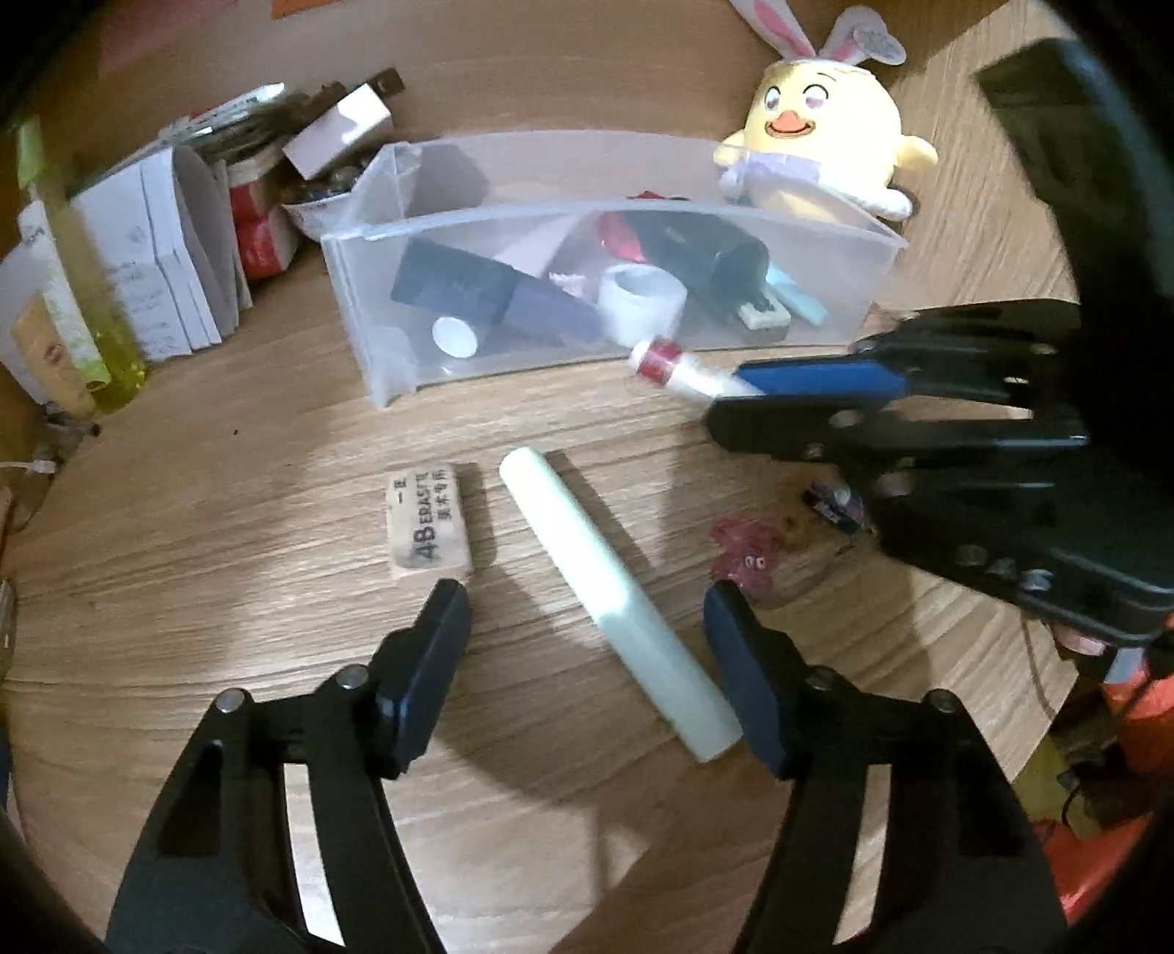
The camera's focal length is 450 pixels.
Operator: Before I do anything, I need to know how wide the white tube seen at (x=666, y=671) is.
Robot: 1.5 cm
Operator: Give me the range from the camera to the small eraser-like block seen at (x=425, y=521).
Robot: 12.9 cm
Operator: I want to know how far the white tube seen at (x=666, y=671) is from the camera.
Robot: 10.4 cm
